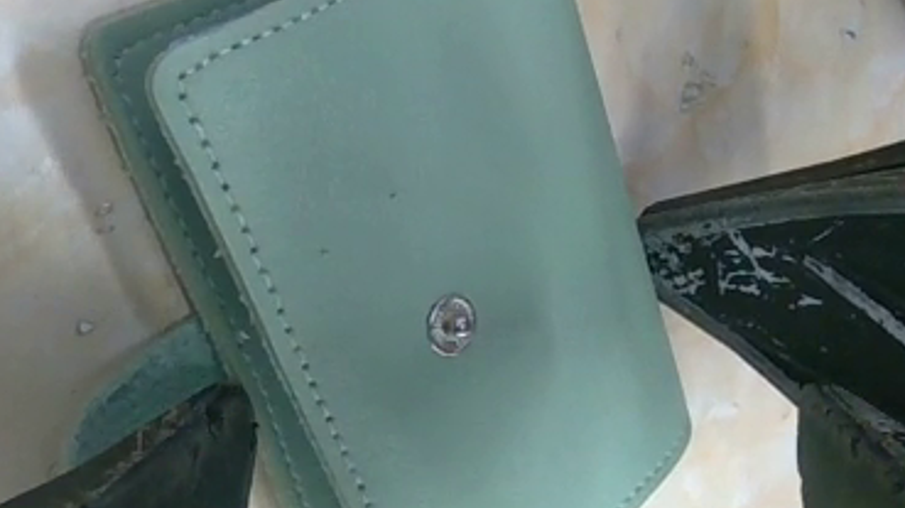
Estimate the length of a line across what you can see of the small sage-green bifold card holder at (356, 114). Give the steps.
Physical span ≈ 7.1 cm
Opposite edges: (225, 367), (635, 230)
Span in the image = √((635 - 225)² + (367 - 230)²) = 432 px
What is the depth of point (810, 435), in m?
0.14
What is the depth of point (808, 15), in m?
0.24
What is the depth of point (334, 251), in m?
0.14
